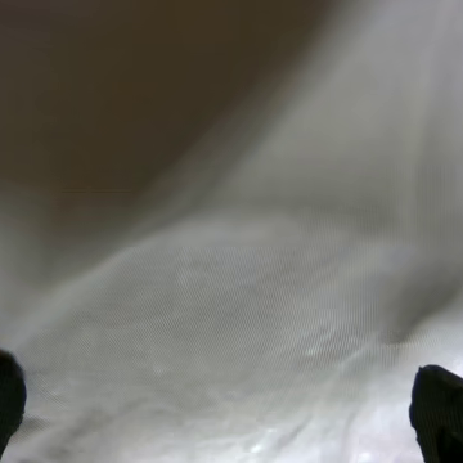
1. How far sideways, vertically and forward or back is the cloth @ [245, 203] from the tool tip (centimetres)? Round it.
1 to the right, 4 up, 0 back
